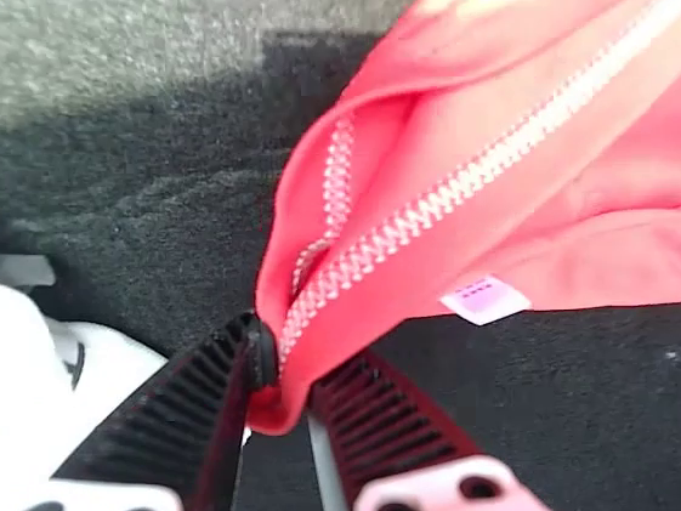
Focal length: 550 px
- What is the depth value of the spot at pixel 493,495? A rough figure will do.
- 3 inches from the camera.
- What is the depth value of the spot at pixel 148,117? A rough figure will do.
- 6 inches from the camera.
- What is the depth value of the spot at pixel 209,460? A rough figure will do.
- 3 inches from the camera.
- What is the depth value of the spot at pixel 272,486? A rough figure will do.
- 9 inches from the camera.
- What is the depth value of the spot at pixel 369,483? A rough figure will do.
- 3 inches from the camera.
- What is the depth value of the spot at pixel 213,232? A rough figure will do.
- 6 inches from the camera.
